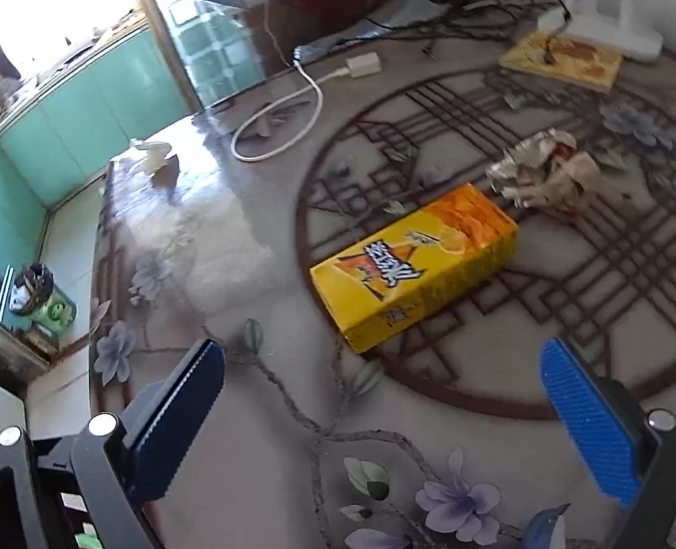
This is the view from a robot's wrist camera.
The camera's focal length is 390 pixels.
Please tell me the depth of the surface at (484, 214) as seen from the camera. ~246 millimetres
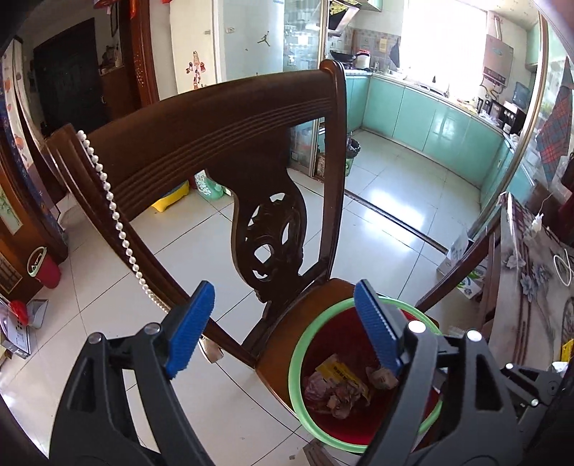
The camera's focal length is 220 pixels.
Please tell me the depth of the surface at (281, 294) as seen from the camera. ~443 millimetres
